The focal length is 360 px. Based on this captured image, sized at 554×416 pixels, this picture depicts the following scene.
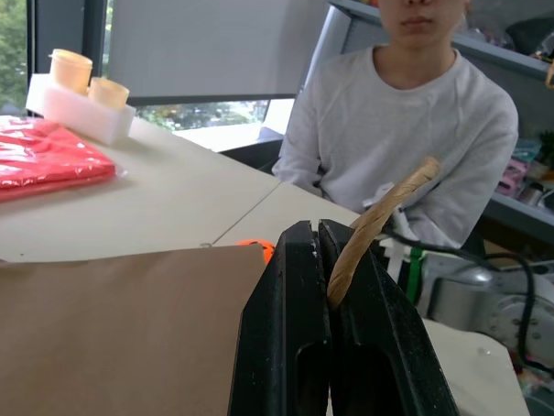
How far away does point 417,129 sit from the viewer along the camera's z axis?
0.737 m

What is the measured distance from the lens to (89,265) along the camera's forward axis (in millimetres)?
338

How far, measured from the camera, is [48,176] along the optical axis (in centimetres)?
43.1

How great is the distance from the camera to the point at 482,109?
2.247 ft

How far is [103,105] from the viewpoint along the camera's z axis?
0.572 metres

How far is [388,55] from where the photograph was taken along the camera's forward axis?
0.738 meters

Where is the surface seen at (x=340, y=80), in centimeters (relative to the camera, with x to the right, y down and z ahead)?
(14.2, -28.8, 80.7)

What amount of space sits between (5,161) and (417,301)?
1.597 feet

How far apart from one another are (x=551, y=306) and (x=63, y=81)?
27.93 inches

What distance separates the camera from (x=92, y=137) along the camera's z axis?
59.0 cm

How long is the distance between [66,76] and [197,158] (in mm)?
251

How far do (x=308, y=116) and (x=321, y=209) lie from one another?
0.302 m

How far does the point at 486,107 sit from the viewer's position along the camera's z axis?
0.683 meters

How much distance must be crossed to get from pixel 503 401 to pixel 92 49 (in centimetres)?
105.9

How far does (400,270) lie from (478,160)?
49.1 centimetres

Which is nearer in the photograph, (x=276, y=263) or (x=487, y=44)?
(x=276, y=263)

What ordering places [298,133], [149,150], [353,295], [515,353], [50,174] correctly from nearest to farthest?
[353,295] < [515,353] < [50,174] < [149,150] < [298,133]

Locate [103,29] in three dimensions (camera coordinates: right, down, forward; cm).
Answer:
(-42.9, -44.3, 88.5)

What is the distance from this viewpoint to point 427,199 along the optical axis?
0.753 metres

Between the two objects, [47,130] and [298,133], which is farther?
[298,133]

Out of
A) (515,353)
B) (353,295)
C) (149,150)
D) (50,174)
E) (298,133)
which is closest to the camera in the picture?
(353,295)

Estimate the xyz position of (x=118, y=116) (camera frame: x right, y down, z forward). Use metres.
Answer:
(-0.256, -0.148, 0.579)

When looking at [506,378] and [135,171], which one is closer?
[506,378]
